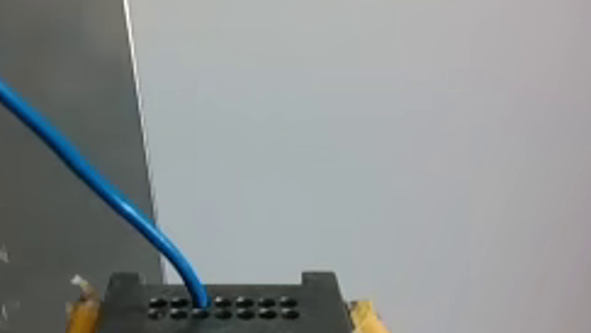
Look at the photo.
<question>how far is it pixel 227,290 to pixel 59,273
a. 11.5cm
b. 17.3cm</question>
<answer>a</answer>
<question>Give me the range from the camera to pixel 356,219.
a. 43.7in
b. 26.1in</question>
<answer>a</answer>
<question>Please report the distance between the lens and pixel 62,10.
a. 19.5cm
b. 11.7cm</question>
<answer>a</answer>
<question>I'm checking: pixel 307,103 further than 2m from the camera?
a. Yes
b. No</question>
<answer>b</answer>
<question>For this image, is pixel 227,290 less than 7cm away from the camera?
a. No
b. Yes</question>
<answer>a</answer>
